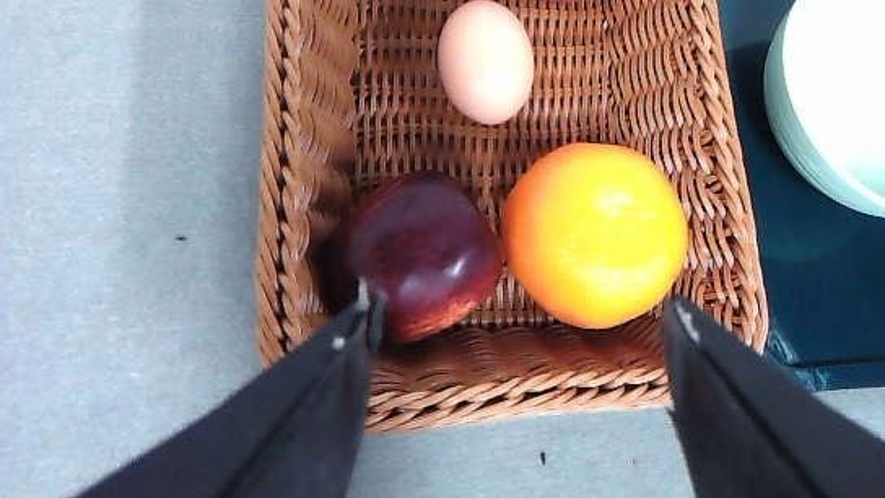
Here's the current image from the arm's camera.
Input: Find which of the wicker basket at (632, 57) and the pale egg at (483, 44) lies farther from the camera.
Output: wicker basket
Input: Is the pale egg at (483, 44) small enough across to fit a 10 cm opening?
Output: yes
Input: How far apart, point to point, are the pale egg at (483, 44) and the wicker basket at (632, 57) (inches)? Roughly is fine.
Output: 3
